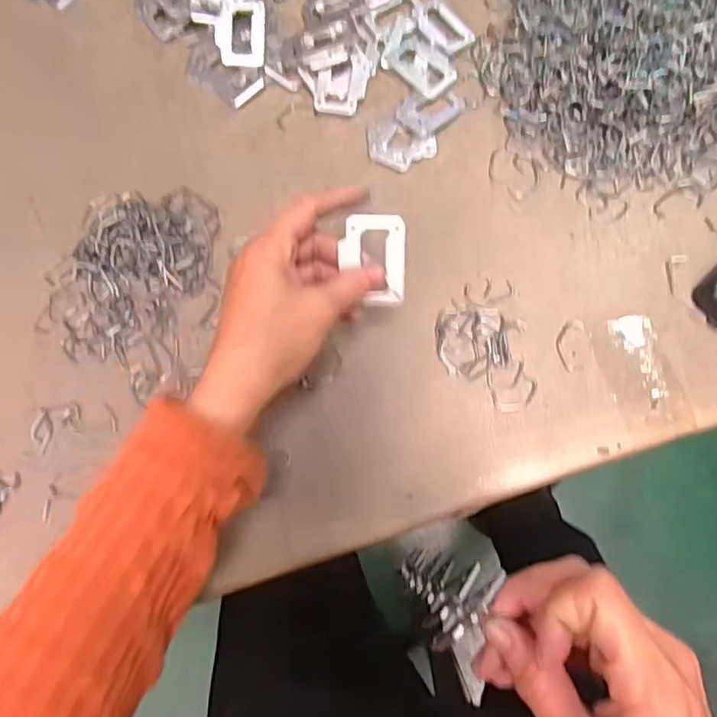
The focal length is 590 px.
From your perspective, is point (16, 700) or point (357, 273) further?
point (357, 273)

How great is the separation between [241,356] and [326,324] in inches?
1.84

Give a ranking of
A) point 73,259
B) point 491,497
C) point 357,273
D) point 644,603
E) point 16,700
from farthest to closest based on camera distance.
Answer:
point 644,603 > point 73,259 > point 491,497 > point 357,273 > point 16,700

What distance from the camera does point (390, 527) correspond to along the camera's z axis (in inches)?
15.03

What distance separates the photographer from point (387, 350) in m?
0.404

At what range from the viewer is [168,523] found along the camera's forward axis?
269 millimetres

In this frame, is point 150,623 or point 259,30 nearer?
point 150,623

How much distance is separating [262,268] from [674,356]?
0.940 ft

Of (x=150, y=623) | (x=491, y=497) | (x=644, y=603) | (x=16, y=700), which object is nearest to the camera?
(x=16, y=700)

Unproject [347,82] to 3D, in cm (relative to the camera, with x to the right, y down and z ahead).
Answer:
(-0.9, -21.6, 45.1)

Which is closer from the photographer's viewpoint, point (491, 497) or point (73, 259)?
point (491, 497)

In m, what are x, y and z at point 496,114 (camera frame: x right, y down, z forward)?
(0.108, -0.192, 0.448)

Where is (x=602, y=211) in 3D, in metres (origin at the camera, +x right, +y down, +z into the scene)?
(0.182, -0.110, 0.426)

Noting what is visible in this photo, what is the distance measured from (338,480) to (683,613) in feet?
3.396

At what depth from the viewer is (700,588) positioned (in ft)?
3.662

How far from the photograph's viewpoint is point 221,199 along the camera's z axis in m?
0.440

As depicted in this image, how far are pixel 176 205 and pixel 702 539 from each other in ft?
3.775

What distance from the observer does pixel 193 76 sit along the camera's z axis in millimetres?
473

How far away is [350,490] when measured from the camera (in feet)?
1.265

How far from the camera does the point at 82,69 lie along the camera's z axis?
47.5 centimetres

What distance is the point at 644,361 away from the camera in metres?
0.392

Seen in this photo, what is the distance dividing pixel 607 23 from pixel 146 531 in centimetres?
47.6

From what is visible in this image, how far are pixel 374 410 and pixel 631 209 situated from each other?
0.243 metres
